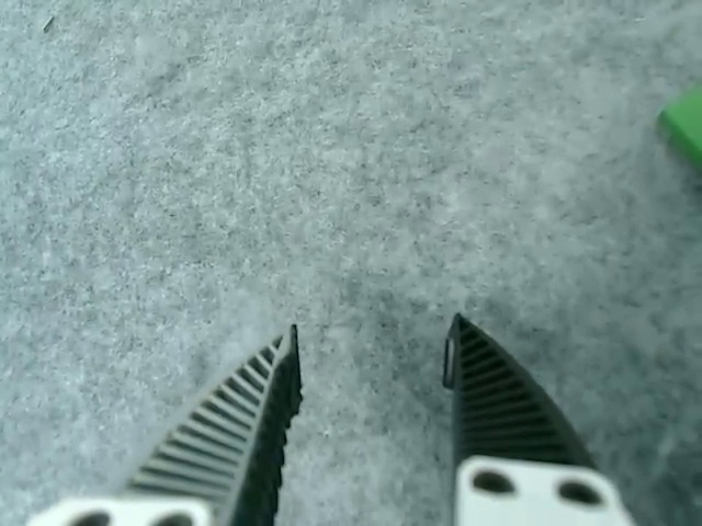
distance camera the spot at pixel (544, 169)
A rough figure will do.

Around 6 in

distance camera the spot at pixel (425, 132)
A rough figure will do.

Around 6 in

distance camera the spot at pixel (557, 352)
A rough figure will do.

Around 5 in

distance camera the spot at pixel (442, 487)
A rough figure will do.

Around 5 in

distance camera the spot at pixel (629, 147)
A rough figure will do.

Around 5 in

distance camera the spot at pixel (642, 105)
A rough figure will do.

Around 6 in

